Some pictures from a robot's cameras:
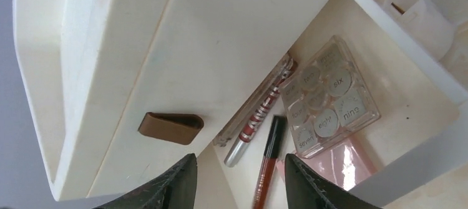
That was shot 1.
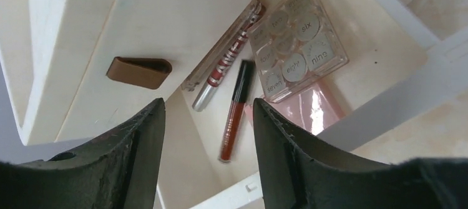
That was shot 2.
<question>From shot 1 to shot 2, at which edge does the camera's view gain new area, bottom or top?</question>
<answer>Bottom</answer>
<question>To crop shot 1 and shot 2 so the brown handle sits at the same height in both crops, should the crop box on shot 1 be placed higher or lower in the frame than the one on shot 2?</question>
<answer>Lower</answer>
